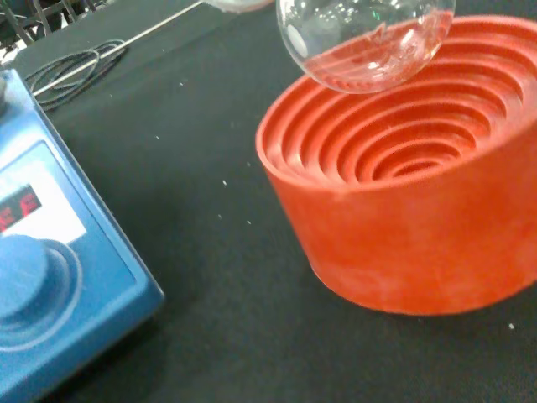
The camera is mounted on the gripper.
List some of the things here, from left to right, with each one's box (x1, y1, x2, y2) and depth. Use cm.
- blue digital heating device: [0, 71, 164, 403]; 17.7 cm
- black coiled cable: [26, 39, 127, 112]; 46.9 cm
- red rubber flask stand: [257, 16, 537, 315]; 12.6 cm

